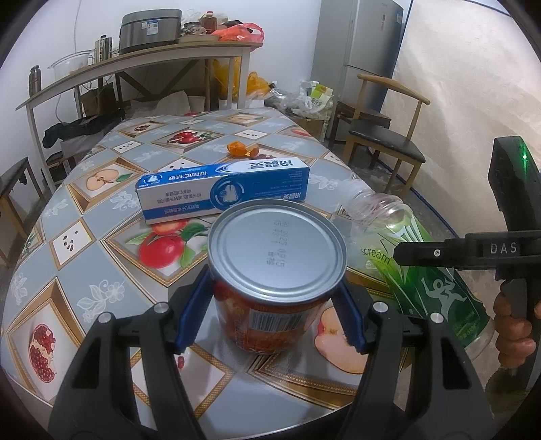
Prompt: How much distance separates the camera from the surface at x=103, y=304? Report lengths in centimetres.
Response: Approx. 12.8cm

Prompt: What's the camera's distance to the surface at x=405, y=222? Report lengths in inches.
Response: Approx. 6.1in

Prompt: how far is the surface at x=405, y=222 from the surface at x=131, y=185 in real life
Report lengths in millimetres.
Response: Approx. 351mm

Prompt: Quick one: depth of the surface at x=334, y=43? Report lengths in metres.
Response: Approx. 1.319m

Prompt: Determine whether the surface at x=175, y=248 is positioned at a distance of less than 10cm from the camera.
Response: No

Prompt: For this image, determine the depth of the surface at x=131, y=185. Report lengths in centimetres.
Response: Approx. 26.2cm

